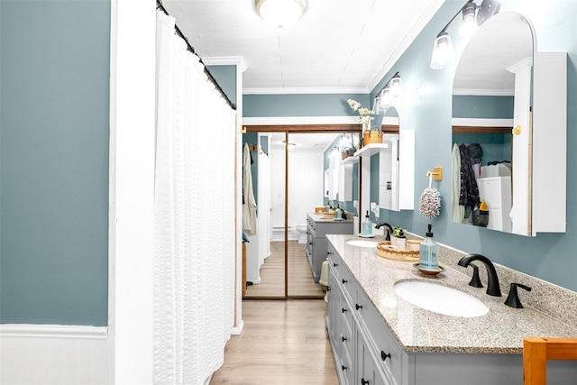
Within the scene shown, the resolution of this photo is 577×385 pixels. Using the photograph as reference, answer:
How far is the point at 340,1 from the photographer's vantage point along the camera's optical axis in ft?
5.67

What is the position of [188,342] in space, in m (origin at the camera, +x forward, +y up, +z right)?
(1.40, -0.77, -0.51)

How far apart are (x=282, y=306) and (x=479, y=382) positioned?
2.53 meters

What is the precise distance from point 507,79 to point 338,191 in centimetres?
234

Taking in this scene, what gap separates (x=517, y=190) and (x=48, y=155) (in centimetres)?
158

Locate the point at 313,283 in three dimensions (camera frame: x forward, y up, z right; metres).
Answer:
(3.48, -1.17, 0.32)

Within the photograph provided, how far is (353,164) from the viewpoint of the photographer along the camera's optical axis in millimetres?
3408

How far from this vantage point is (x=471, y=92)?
1339mm

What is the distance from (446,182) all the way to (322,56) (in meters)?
1.58

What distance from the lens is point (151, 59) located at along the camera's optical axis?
87 cm

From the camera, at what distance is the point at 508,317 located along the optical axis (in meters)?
0.94

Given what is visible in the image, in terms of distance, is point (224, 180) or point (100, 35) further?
point (224, 180)

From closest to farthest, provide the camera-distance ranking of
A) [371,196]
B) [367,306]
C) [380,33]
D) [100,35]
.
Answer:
[100,35] → [367,306] → [380,33] → [371,196]

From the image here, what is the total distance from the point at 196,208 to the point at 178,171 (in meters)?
0.27

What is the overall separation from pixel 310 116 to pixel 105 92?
2696 mm

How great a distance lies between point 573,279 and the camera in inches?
35.5

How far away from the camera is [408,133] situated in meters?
2.07

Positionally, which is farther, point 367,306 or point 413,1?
point 413,1

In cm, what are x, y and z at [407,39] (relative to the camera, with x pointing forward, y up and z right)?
(213, 120, 94)

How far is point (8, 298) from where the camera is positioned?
2.55 feet

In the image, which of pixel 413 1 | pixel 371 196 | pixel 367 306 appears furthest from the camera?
pixel 371 196

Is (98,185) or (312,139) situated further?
(312,139)

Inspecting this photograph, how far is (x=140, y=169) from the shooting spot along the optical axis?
2.69 feet
